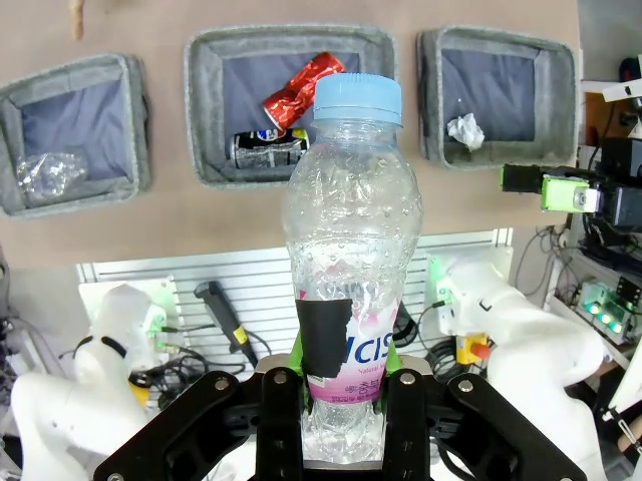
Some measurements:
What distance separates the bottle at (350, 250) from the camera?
0.105m
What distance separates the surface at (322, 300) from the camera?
0.110m
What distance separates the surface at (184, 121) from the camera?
0.512m
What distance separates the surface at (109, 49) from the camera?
0.445m
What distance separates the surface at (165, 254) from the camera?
0.586m
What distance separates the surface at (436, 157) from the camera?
0.525m
